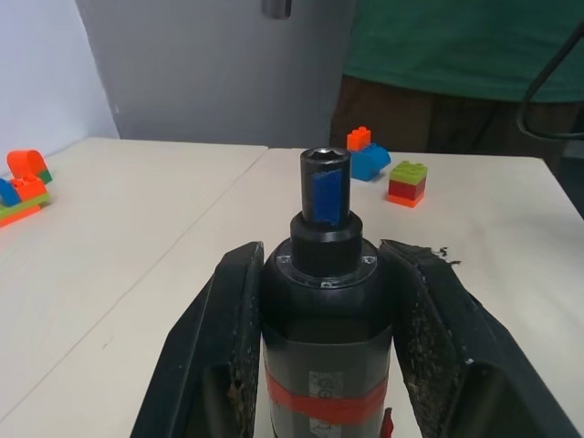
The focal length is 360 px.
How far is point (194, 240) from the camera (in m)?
0.371
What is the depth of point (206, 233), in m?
0.381
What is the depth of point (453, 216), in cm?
36.7
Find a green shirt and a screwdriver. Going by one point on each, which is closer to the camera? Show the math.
Green shirt: pixel (461, 46), depth ≈ 49.2 cm
Screwdriver: pixel (326, 302), depth ≈ 7.7 cm
Compare the depths: 7.7 < 49.2
Closer: screwdriver
